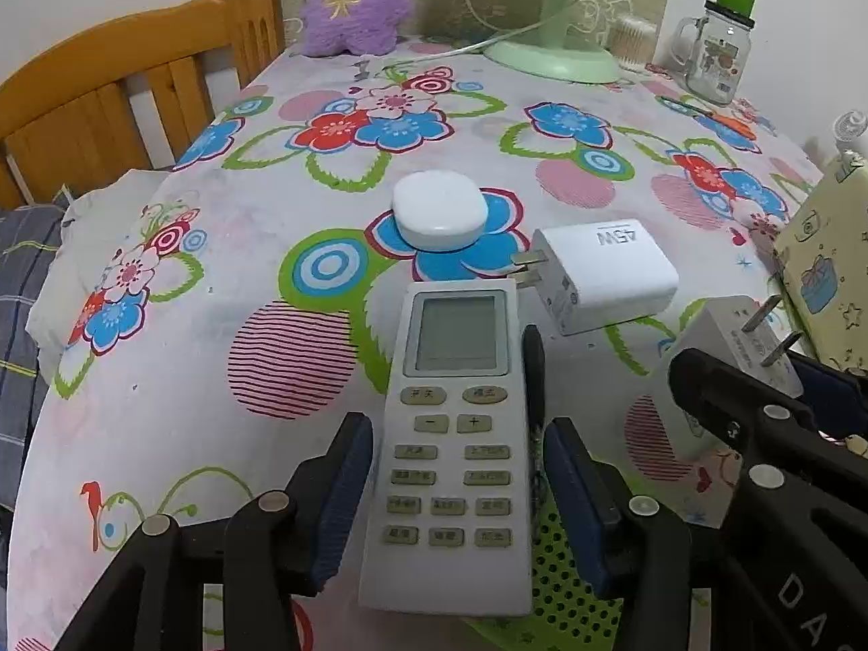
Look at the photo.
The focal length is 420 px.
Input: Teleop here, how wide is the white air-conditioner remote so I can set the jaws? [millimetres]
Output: 39
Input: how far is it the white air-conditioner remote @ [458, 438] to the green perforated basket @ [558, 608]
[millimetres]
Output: 66
